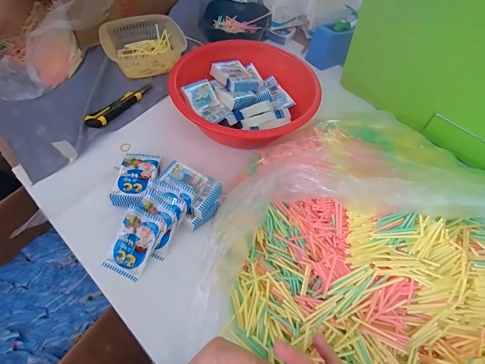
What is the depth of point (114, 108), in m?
0.676
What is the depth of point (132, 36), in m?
0.752
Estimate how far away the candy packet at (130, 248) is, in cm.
48.1
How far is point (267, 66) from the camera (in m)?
0.640
